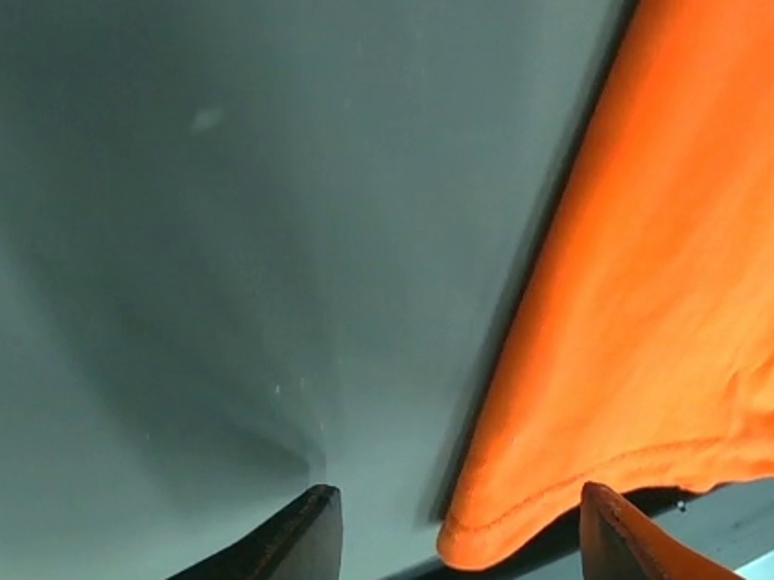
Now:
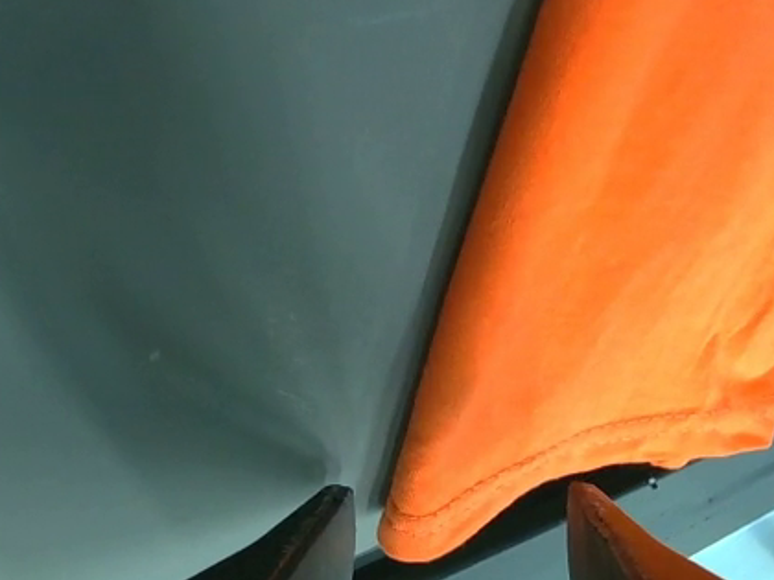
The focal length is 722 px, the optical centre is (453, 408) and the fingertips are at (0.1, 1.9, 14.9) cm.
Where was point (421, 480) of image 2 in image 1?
[477, 496]
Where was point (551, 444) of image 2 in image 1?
[590, 467]
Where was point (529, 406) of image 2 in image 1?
[572, 431]
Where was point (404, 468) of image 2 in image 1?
[463, 486]
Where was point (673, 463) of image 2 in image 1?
[700, 487]
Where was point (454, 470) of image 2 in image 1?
[506, 488]
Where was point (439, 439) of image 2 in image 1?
[495, 460]
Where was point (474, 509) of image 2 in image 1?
[522, 523]
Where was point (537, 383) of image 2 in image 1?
[579, 412]
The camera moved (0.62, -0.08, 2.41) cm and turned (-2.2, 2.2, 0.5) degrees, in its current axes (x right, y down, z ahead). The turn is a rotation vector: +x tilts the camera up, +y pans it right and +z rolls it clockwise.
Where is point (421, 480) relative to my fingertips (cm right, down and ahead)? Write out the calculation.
Match in image 1: (477, 496)
Lens distortion: small
With the camera's turn undone = (477, 496) rotated by (2.2, -2.2, -0.5) degrees = (450, 468)
Parallax in x = 450 - 421 = 29 px
Pixels from centre = 450 - 453 = -3 px
Depth = (focal length · move right - pixels from centre · move ahead) / parallax = (722 · 0.62 - (-3) · 2.41) / 29 = (447.64 - (-7.23)) / 29 = 454.87 / 29 = 15.7 cm
Right of the camera = (x - centre x) · depth / focal length = (421 - 453) · 15.7 / 722 = -0.7 cm
Down from the camera = (y - centre y) · depth / focal length = (480 - 408) · 15.7 / 722 = 1.6 cm
Offset = (right, down, depth) - fingertips = (-0.7, 1.6, 15.7) - (0.1, 1.9, 14.9) = (-0.8, -0.3, 0.8) cm
If I closed now, would that point be between the fingertips? maybe
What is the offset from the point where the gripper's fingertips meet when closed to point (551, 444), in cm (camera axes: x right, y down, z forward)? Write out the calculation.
Match in image 1: (590, 467)
Lens distortion: small
With the camera's turn undone = (590, 467) rotated by (2.2, -2.2, -0.5) degrees = (562, 438)
Parallax in x = 562 - 551 = 11 px
Pixels from centre = 562 - 453 = 109 px
Depth = (focal length · move right - pixels from centre · move ahead) / parallax = (722 · 0.62 - 109 · 2.41) / 11 = (447.64 - 262.69) / 11 = 184.95 / 11 = 16.8 cm
Right of the camera = (x - centre x) · depth / focal length = (551 - 453) · 16.8 / 722 = 2.3 cm
Down from the camera = (y - centre y) · depth / focal length = (444 - 408) · 16.8 / 722 = 0.8 cm
Offset = (right, down, depth) - fingertips = (2.3, 0.8, 16.8) - (0.1, 1.9, 14.9) = (2.2, -1.1, 1.9) cm
If I closed now, would that point be between the fingertips? no
